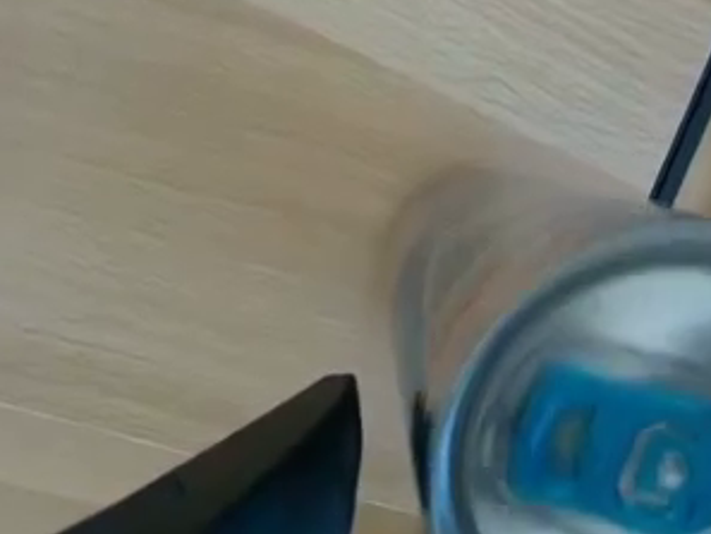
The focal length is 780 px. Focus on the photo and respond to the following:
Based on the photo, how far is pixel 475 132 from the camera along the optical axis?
203mm

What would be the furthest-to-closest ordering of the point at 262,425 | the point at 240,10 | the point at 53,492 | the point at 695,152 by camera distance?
the point at 53,492
the point at 695,152
the point at 240,10
the point at 262,425

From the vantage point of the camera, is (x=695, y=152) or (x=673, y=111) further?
(x=695, y=152)

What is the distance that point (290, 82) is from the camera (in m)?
0.195

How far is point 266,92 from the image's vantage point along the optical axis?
19.5cm

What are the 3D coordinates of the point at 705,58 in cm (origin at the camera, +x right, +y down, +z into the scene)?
(9.9, -6.0, 20.8)

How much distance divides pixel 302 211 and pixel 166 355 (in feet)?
0.160

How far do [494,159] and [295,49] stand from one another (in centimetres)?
5.7

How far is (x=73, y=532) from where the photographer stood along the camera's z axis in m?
0.069

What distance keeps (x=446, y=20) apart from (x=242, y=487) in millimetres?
152

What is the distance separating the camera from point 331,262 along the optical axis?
0.672 ft

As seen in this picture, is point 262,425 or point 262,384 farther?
point 262,384

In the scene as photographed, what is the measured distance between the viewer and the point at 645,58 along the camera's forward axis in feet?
0.675

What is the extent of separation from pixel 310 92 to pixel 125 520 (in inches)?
5.58

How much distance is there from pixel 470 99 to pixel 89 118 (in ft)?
0.295

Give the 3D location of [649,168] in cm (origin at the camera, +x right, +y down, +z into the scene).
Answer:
(8.4, -2.8, 21.2)

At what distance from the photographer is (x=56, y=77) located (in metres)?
0.189

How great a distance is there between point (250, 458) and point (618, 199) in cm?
16.0

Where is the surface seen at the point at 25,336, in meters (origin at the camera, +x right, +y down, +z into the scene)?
(-0.075, 0.016, 0.199)

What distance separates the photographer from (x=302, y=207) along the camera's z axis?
0.201 metres

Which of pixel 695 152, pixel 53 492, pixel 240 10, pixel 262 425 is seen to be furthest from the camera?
pixel 53 492

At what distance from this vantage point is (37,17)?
0.611ft

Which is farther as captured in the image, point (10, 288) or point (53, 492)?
point (53, 492)
